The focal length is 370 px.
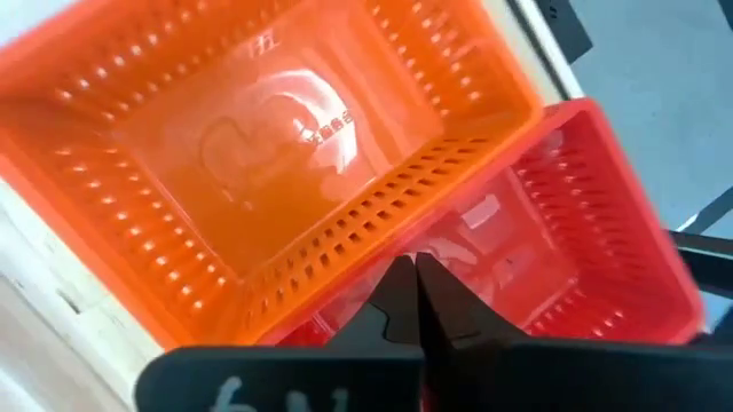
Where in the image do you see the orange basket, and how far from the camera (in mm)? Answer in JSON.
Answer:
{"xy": [265, 172], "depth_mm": 212}

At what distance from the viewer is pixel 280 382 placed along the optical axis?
0.035 m

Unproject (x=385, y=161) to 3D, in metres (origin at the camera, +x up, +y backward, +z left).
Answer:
(0.027, -0.226, -0.007)

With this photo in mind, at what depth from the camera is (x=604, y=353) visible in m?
0.035

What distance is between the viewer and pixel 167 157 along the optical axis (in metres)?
0.197

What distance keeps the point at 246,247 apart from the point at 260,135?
0.210ft

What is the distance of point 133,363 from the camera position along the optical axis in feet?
0.735

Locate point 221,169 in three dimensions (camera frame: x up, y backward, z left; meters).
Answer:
(0.021, -0.205, 0.084)

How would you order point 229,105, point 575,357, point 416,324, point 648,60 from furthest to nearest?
1. point 648,60
2. point 229,105
3. point 416,324
4. point 575,357

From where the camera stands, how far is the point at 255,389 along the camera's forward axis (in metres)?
0.036

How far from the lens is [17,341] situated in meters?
0.212

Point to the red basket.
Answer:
(584, 218)

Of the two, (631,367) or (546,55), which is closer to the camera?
(631,367)

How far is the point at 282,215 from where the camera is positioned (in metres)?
0.214

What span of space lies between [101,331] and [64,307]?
2.4cm

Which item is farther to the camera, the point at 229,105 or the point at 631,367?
the point at 229,105

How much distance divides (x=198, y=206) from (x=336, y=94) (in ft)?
0.329

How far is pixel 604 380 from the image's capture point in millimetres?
36

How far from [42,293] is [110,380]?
0.064 m
